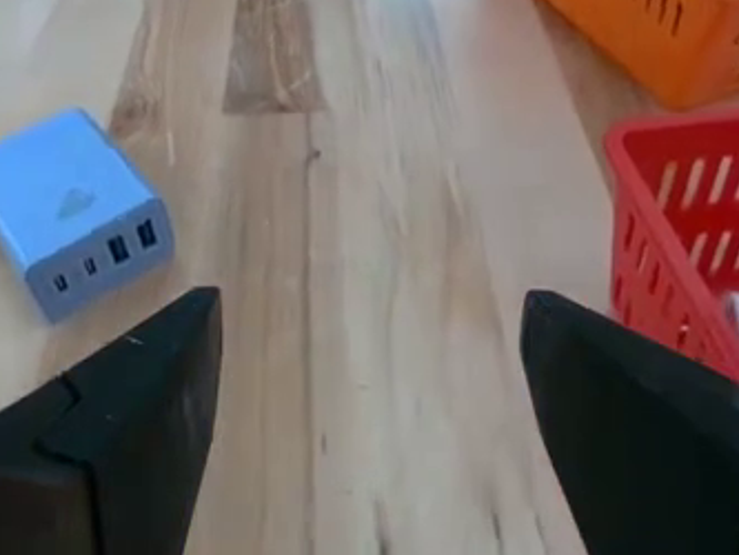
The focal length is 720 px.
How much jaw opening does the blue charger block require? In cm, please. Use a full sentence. Measured across, the blue charger block comes to 4.3 cm.
